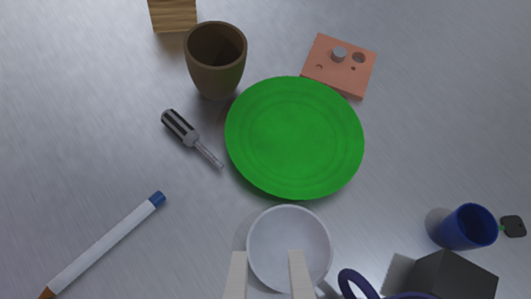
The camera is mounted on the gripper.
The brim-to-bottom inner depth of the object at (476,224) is 3.6 cm.
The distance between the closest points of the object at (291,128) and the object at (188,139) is 1.2 cm.
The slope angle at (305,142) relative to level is 0°.
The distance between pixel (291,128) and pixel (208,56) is 13.7 cm.
